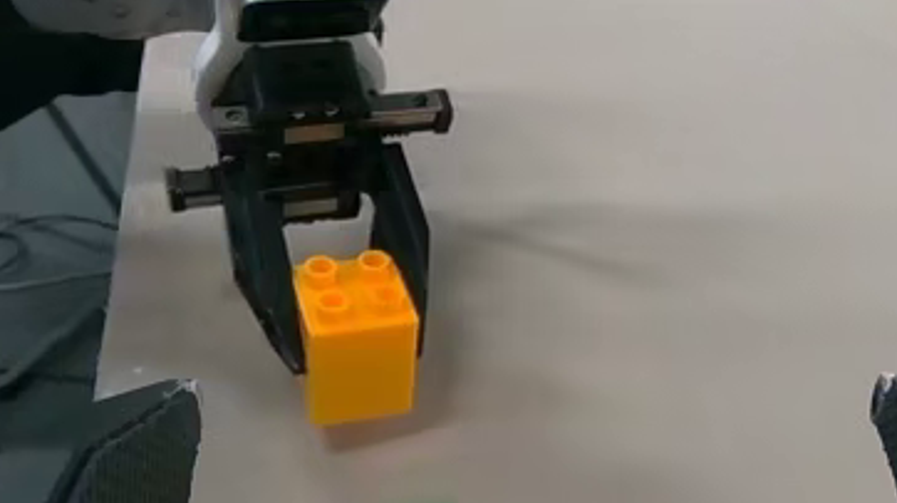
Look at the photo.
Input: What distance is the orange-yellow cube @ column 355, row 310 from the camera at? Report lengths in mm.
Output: 276mm.
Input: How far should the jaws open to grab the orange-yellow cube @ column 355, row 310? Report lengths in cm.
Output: 3.2cm.
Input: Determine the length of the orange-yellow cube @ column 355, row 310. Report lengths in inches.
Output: 1.8in.
